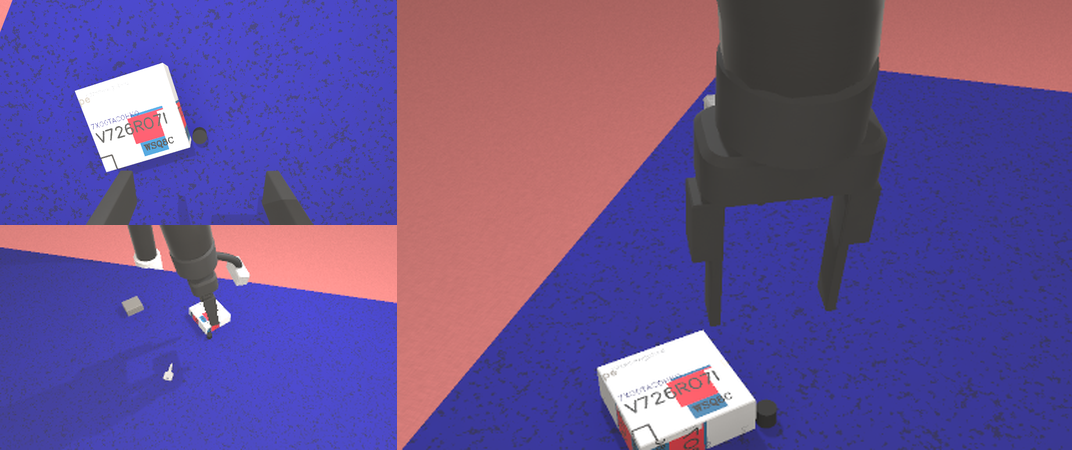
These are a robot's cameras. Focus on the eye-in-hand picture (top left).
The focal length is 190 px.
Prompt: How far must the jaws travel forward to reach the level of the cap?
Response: about 92 mm

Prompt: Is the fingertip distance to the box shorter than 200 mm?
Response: yes

